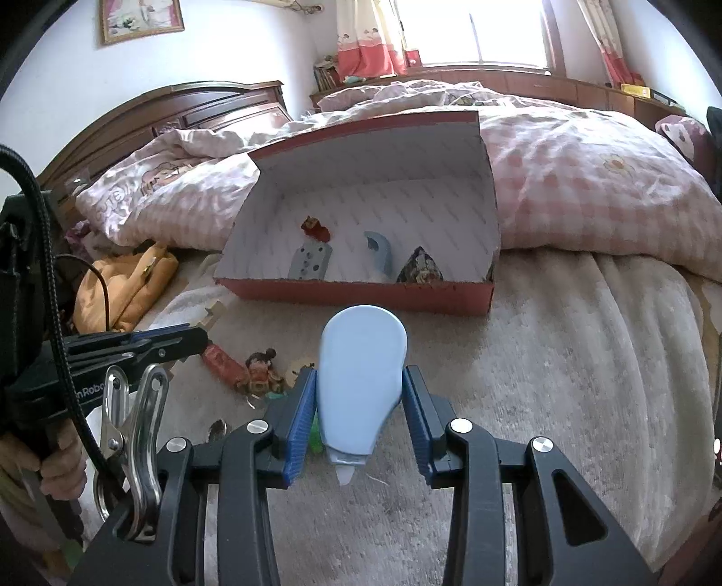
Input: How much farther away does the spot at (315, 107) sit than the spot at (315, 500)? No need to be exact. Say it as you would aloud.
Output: One hundred eighty-eight centimetres.
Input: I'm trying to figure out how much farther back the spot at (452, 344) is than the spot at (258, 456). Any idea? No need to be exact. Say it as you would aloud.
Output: Thirteen centimetres.
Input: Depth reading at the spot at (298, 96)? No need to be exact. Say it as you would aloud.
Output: One hundred eighty-one centimetres.
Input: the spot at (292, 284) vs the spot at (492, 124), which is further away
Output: The spot at (492, 124).
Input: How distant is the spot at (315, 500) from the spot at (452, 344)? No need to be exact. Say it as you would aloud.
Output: Fifteen centimetres.
